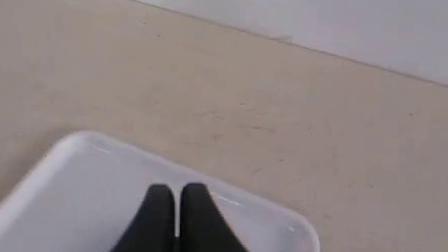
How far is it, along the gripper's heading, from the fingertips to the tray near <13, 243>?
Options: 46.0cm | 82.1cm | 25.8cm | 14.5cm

25.8cm

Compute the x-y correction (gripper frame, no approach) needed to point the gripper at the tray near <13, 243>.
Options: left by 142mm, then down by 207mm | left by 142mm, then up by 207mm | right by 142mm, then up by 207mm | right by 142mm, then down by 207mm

left by 142mm, then down by 207mm

